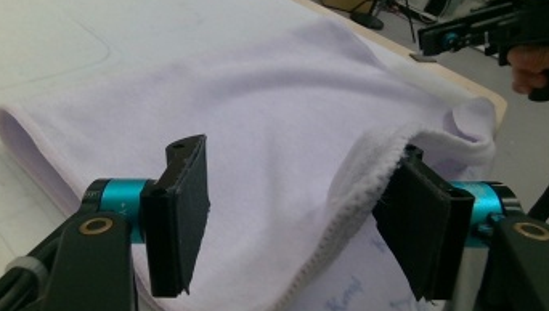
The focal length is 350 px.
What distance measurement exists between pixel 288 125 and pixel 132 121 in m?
0.119

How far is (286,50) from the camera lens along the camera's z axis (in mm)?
368

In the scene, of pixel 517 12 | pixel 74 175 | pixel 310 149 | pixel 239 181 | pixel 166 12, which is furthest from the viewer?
pixel 166 12

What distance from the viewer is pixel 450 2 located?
305.0 cm

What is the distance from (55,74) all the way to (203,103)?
4.37 inches

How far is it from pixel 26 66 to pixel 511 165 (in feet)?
6.752

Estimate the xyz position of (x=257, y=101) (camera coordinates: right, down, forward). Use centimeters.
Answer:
(-1.5, -4.6, 29.7)

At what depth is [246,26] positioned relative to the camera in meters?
0.413

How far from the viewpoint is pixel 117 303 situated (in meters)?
0.047

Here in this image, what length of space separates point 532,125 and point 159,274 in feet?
8.939

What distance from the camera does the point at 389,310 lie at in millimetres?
182

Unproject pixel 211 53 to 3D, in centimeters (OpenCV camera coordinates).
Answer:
(-6.1, -9.7, 32.7)

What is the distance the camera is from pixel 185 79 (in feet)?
0.952

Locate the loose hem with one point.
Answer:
(365, 170)

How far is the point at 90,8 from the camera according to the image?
340 millimetres

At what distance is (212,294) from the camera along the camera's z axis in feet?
0.528

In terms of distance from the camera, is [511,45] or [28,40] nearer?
[28,40]

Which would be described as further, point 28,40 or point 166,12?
point 166,12
